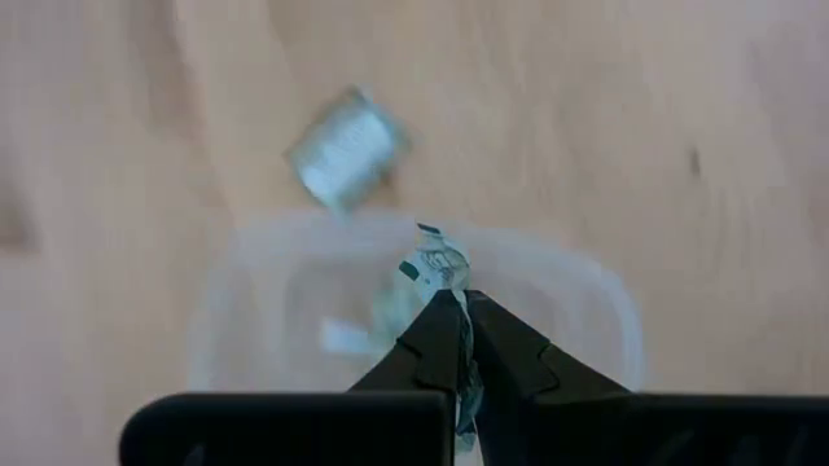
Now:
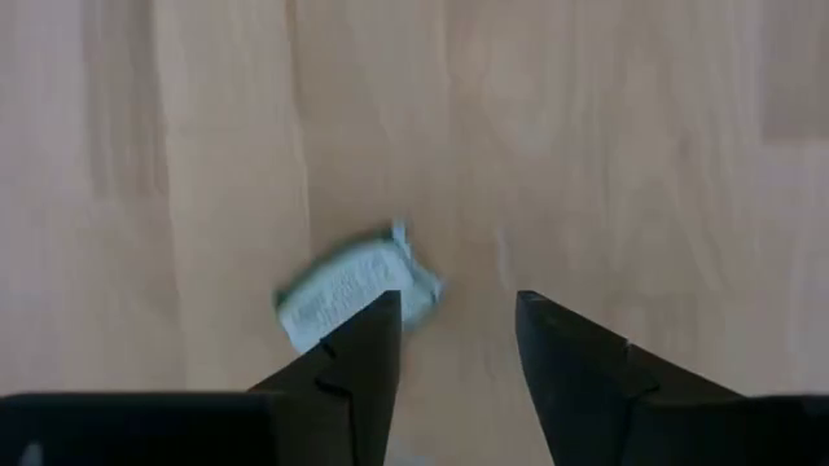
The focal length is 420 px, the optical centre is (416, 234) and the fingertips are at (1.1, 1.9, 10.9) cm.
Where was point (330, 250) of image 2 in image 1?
[319, 114]
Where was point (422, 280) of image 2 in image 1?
[392, 126]
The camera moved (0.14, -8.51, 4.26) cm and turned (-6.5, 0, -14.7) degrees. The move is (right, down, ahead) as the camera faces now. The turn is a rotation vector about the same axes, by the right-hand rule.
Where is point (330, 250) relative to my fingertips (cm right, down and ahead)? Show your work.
Same point in image 1: (319, 114)
Lens distortion: small
Corrected for the turn = (319, 114) rotated by (6.5, 0, 14.7) degrees = (356, 39)
Parallax in y = 39 - 250 = -211 px
Pixels from centre = 39 - 234 = -195 px
Depth = (focal length * move down - pixels from centre * move ahead) / parallax = (420 * (-8.51) - (-195) * 4.26) / (-211) = (-3574.2 - (-830.7)) / (-211) = -2743.5 / (-211) = 13.0 cm
Right of the camera = (x - centre x) * depth / focal length = (330 - 416) * 13.0 / 420 = -2.7 cm
Down from the camera = (y - centre y) * depth / focal length = (250 - 234) * 13.0 / 420 = 0.5 cm
Offset = (right, down, depth) - fingertips = (-2.7, 0.5, 13.0) - (1.1, 1.9, 10.9) = (-3.8, -1.4, 2.1) cm
Between the fingers? no
